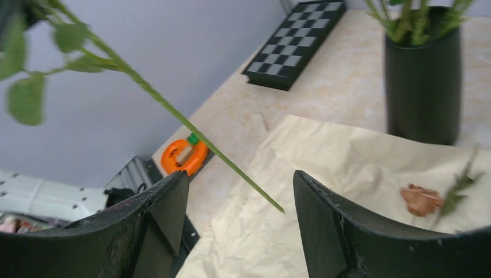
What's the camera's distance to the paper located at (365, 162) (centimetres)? 41.4 centimetres
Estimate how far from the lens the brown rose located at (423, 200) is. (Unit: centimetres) 33.0 centimetres
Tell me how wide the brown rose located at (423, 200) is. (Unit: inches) 1.6 inches
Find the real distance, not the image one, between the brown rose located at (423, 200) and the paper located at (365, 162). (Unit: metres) 0.102 metres
